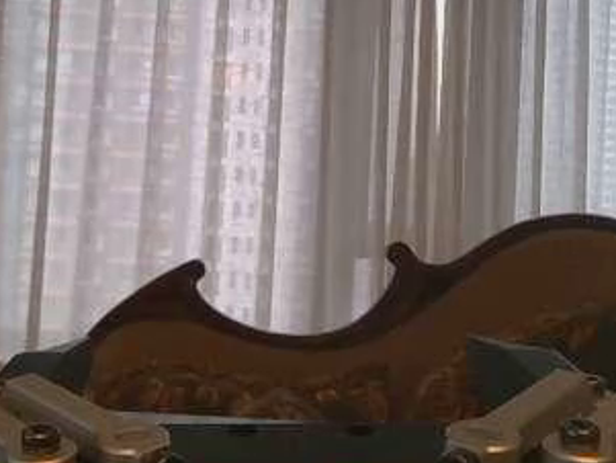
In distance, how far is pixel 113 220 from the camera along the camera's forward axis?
272.3cm

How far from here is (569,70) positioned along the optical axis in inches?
115.65

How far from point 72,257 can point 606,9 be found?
2093mm

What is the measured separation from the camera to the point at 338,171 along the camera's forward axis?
2818 mm

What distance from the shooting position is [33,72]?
2674 mm

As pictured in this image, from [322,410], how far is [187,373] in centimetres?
33.2

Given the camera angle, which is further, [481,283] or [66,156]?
[66,156]

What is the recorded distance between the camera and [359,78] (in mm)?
2821

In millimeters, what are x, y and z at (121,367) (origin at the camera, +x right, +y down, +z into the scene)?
(-459, 332, 1982)

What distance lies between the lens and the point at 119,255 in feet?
8.96

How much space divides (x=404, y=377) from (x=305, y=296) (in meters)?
0.81

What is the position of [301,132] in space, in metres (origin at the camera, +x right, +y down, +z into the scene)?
(-0.023, -0.349, 2.797)

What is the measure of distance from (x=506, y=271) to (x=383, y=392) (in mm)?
499

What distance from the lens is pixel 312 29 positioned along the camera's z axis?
9.158ft

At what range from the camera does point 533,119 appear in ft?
9.61

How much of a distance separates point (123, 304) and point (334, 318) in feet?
2.85

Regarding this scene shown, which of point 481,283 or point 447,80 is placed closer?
point 481,283

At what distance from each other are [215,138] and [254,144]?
136mm

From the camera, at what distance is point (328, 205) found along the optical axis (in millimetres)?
2812

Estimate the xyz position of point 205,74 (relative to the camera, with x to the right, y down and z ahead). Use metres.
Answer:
(-0.355, -0.545, 2.749)
